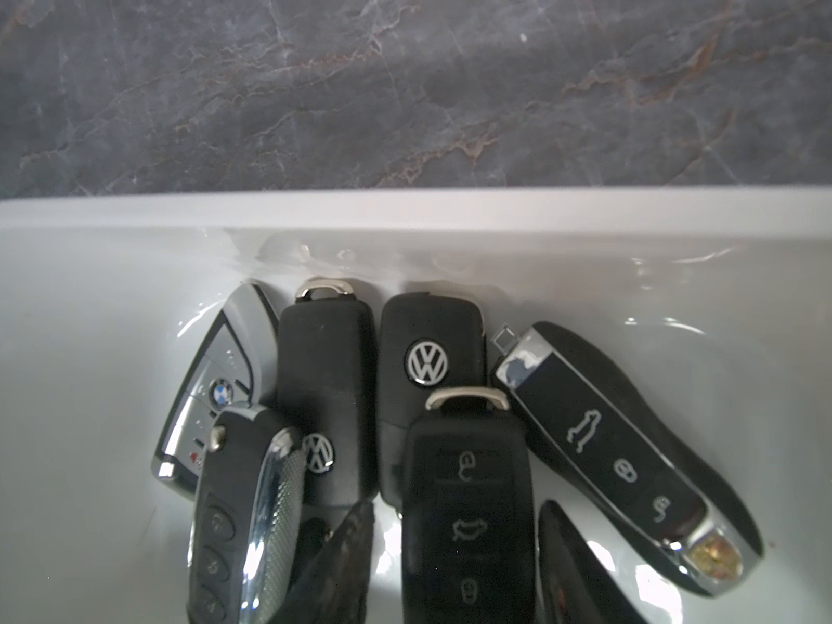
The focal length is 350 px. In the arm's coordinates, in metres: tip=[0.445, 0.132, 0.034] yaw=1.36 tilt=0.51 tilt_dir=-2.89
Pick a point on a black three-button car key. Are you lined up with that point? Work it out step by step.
Black three-button car key: pixel (467, 486)
Going straight down, the gripper lands at: (458, 510)
Offset right in the image ≈ 0.005 m
Offset up in the image ≈ 0.012 m
Image right, in the arm's axes = (cos(yaw), sin(yaw)) = (cos(1.36), sin(1.36)) = (0.209, 0.978)
Image up, in the arm's axes = (-sin(yaw), cos(yaw)) = (-0.978, 0.209)
Move = offset right × image right + offset up × image up = 0.005 × (0.209, 0.978) + 0.012 × (-0.978, 0.209) = (-0.011, 0.007) m
Goal = tip + move = (0.445, 0.132) + (-0.011, 0.007) = (0.434, 0.139) m
Length of the move = √((-0.011)² + 0.007²) = 0.013 m
Lined up (within 0.02 m)? 0.013 < 0.02, so yes
